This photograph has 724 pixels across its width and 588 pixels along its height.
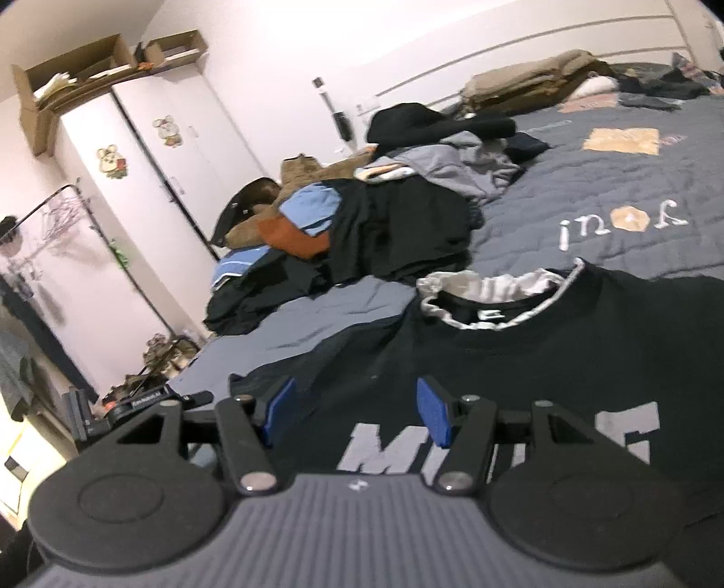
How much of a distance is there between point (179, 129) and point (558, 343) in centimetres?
243.0

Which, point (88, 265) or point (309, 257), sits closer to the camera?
point (309, 257)

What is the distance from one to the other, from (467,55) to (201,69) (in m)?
1.984

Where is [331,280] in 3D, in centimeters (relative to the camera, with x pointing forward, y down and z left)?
(60.3, -4.2, 4.6)

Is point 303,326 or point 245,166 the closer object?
point 303,326

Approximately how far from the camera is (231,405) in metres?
0.090

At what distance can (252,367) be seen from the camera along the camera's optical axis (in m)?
0.516

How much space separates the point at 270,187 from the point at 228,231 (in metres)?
0.209

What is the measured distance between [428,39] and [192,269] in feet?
6.172

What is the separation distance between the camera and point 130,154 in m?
1.583

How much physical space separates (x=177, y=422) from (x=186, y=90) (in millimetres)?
2675

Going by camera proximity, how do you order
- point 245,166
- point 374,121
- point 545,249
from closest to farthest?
point 545,249, point 374,121, point 245,166

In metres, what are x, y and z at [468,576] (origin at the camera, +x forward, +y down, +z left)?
(0.033, 0.037, -0.015)

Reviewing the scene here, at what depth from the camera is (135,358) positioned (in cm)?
192.5

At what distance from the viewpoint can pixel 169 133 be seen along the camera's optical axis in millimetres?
1775

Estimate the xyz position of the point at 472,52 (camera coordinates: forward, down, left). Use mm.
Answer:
(1219, -1216, -559)

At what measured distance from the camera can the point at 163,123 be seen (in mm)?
1738

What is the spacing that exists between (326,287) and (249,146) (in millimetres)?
2200

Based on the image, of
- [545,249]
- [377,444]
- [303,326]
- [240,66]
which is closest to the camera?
[377,444]

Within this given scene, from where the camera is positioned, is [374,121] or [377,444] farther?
[374,121]

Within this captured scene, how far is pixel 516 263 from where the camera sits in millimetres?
395

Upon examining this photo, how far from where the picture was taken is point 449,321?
33.8cm

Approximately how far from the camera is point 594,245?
33.4cm
